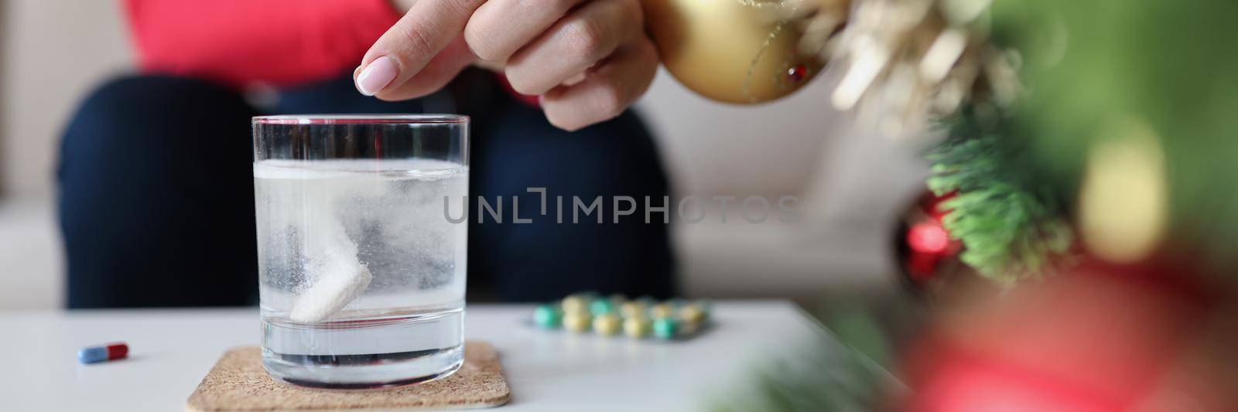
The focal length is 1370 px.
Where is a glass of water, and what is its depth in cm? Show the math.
Location: (360, 246)
Endpoints: (360, 115), (360, 387)
Size in the image = 387 − 115 = 272 px
Actual size ≈ 8.5 cm
Distance from the camera = focal length × actual size ÷ size in the image = 1370 × 8.5 ÷ 272 = 42.8 cm
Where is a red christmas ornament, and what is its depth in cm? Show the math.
Location: (925, 239)
Endpoints: (920, 284), (931, 193)
Size in the image = √((931 − 920)² + (284 − 193)²) = 92 px
Actual size ≈ 4.2 cm
Distance from the camera = focal length × actual size ÷ size in the image = 1370 × 4.2 ÷ 92 = 62.5 cm
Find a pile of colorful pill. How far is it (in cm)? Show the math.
Location: (624, 315)
Endpoints: (534, 313), (707, 318)
Size in the image = √((707 − 534)² + (318 − 313)²) = 173 px
Actual size ≈ 7.0 cm
Distance from the camera = focal length × actual size ÷ size in the image = 1370 × 7.0 ÷ 173 = 55.4 cm
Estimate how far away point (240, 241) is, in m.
0.79
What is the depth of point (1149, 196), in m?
0.25
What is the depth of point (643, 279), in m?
0.78
